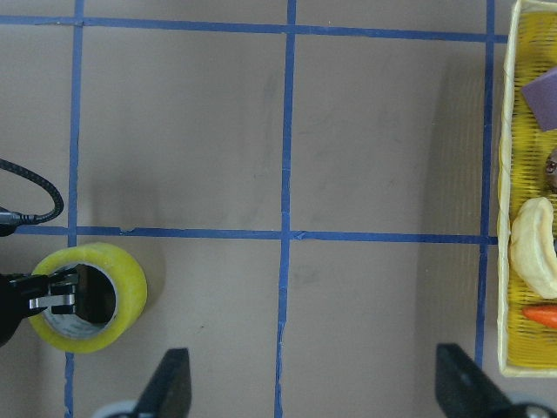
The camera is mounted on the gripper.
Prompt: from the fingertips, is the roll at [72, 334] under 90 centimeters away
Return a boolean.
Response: true

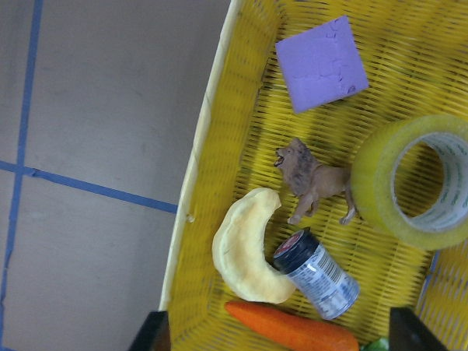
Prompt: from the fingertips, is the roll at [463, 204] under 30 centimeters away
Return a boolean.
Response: true

